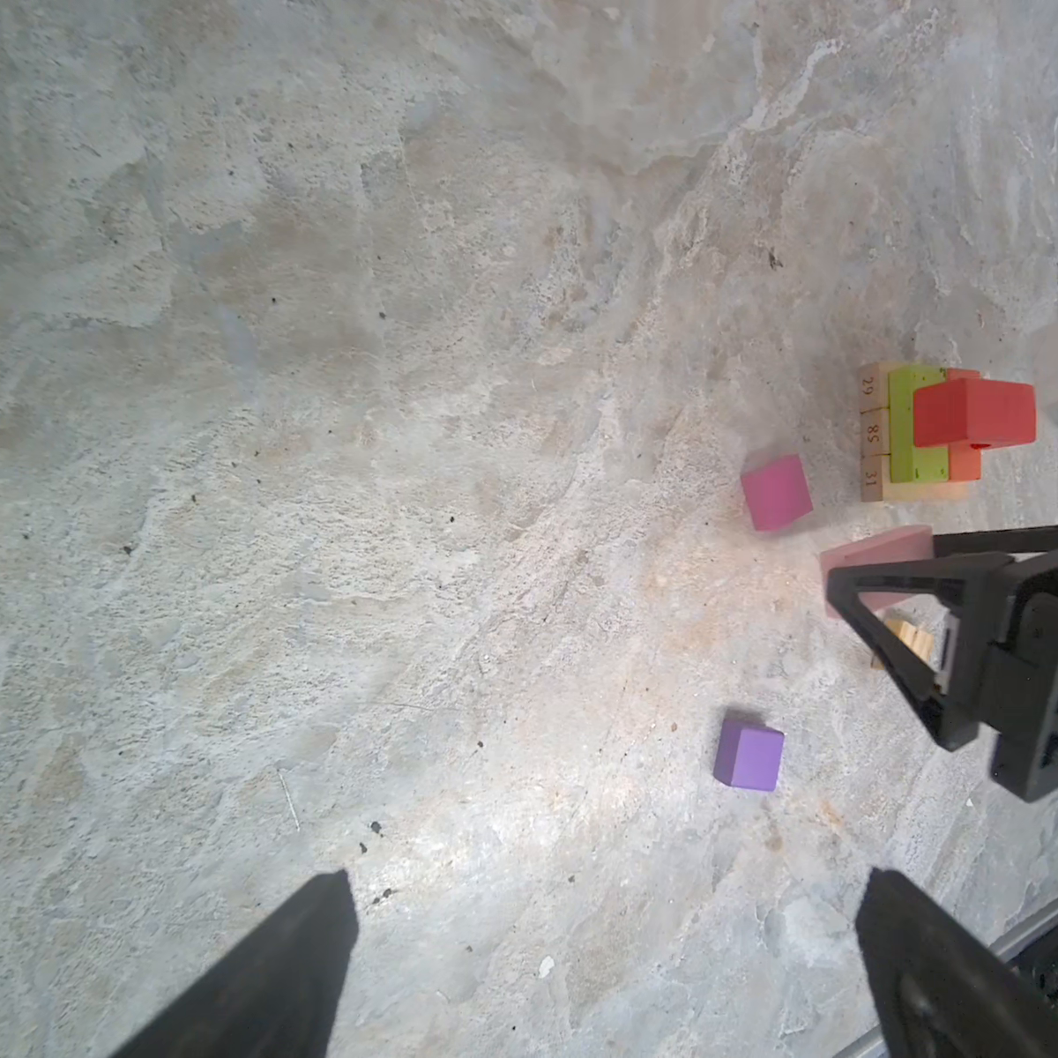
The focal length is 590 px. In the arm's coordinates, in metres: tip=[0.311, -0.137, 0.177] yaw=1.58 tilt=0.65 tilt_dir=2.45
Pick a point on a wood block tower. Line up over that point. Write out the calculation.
Wood block tower: at (944, 430)
Spot straight below the gripper: (422, 701)
Offset right in the image ≈ 0.257 m
Offset up in the image ≈ 0.118 m
Image right, in the arm's axes = (cos(yaw), sin(yaw)) = (cos(1.58), sin(1.58)) = (-0.009, 1.000)
Image up, in the arm's axes = (-sin(yaw), cos(yaw)) = (-1.000, -0.009)
Move = offset right · image right + offset up · image up = 0.257 · (-0.009, 1.000) + 0.118 · (-1.000, -0.009) = (-0.120, 0.256) m
Goal = tip + move = (0.311, -0.137) + (-0.120, 0.256) = (0.191, 0.119) m
Length of the move = √((-0.120)² + 0.256²) = 0.283 m
Already lined up (within 0.02 m)? 0.283 ≥ 0.02, so no
